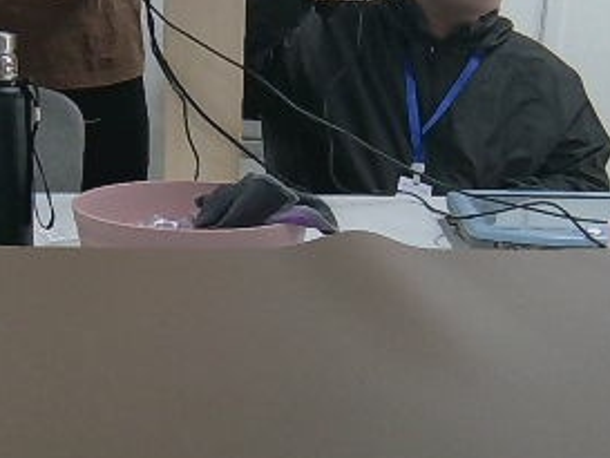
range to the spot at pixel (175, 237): 0.754 m
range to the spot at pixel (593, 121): 1.764 m
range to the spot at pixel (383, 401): 0.445 m
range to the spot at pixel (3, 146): 0.848 m
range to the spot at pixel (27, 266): 0.618 m
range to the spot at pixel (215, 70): 1.250 m
